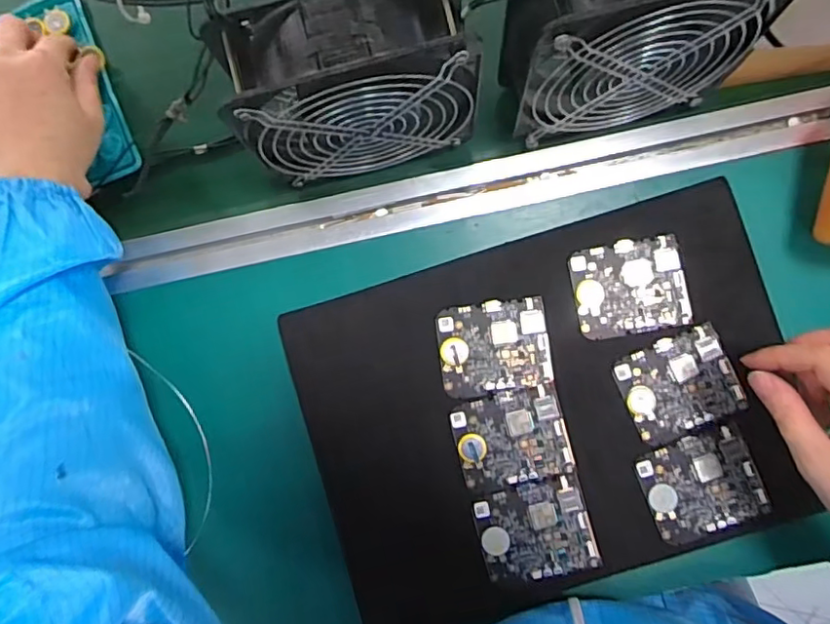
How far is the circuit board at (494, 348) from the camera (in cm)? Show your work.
Opposite edges: (439, 356), (548, 338)
True span ≈ 8.0 cm
Span in pixels = √((548 − 439)² + (356 − 338)²) = 110 px
Focal length ≈ 580 px
Distance = focal length × true span / span in pixels = 580 × 8.0 / 110 = 42.2 cm
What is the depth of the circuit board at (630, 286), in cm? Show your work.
Opposite edges: (573, 297), (685, 277)
True span ≈ 8.2 cm
Span in pixels = √((685 − 573)² + (297 − 277)²) = 114 px
Distance = focal length × true span / span in pixels = 580 × 8.2 / 114 = 41.7 cm
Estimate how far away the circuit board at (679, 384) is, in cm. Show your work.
Opposite edges: (626, 408), (731, 362)
True span ≈ 8.2 cm
Span in pixels = √((731 − 626)² + (408 − 362)²) = 115 px
Distance = focal length × true span / span in pixels = 580 × 8.2 / 115 = 41.4 cm
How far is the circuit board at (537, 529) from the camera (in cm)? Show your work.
Opposite edges: (480, 547), (589, 518)
True span ≈ 7.9 cm
Span in pixels = √((589 − 480)² + (547 − 518)²) = 113 px
Distance = focal length × true span / span in pixels = 580 × 7.9 / 113 = 40.5 cm
